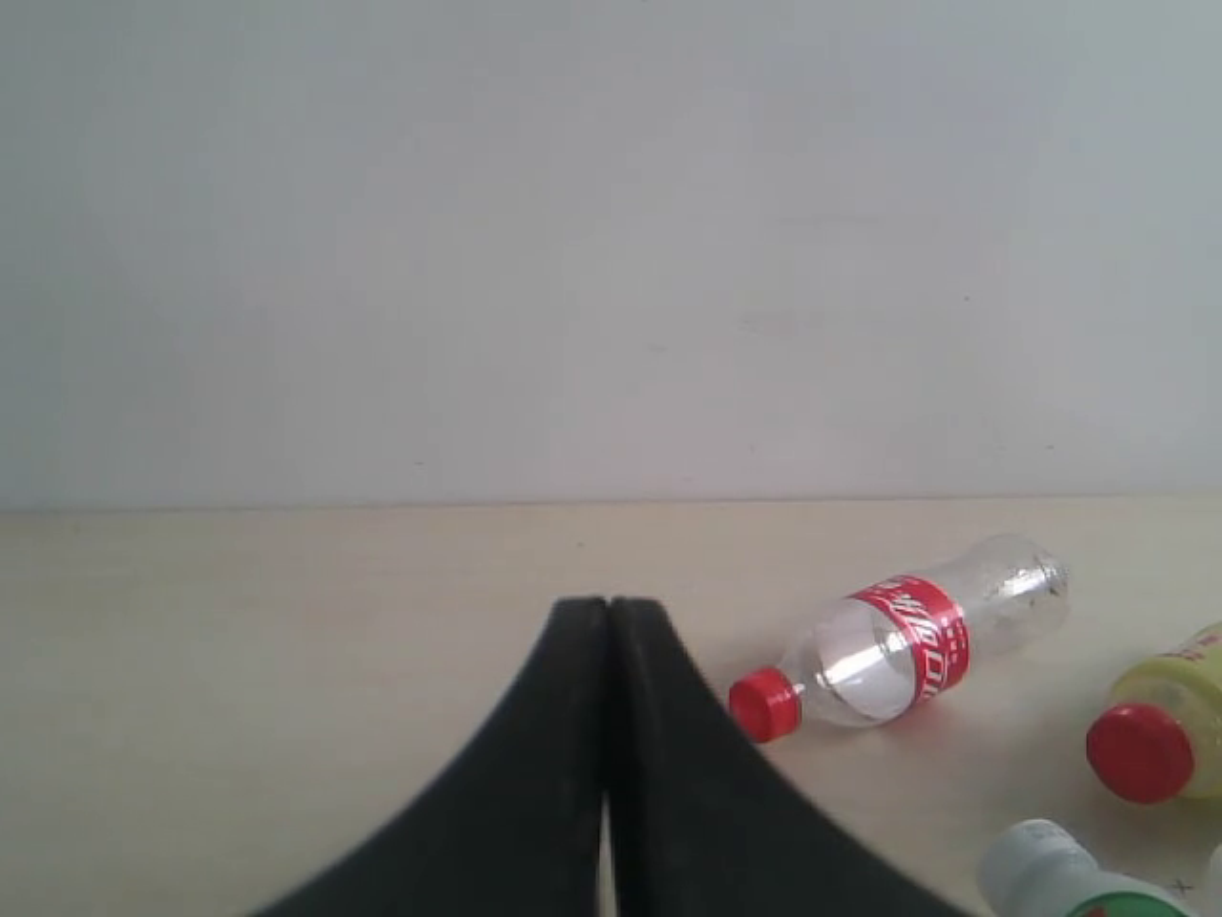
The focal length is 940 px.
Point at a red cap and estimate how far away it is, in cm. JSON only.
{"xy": [1138, 749], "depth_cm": 41.7}
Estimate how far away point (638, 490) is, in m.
0.699
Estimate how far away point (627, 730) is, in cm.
9.0
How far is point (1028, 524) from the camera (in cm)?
70.2
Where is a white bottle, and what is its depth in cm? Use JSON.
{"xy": [1037, 874], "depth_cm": 32.1}
